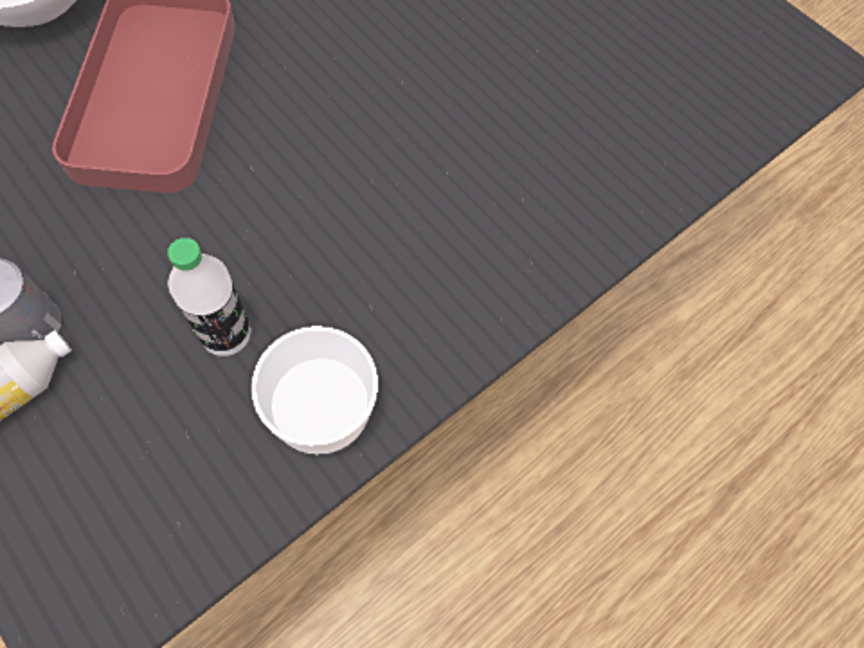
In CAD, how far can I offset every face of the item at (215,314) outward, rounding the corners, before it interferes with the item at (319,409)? 5.5 centimeters
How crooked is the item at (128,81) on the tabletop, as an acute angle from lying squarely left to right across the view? 86°
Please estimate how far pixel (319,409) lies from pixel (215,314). 17.2 centimeters
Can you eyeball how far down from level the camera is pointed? 65°
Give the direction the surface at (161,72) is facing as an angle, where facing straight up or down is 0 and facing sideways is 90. 0°
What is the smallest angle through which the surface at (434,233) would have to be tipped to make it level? 0°
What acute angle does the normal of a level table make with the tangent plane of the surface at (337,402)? 90°
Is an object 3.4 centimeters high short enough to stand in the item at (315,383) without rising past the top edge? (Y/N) Y
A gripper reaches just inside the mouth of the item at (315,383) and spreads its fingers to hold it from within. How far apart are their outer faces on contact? 13.0 centimeters
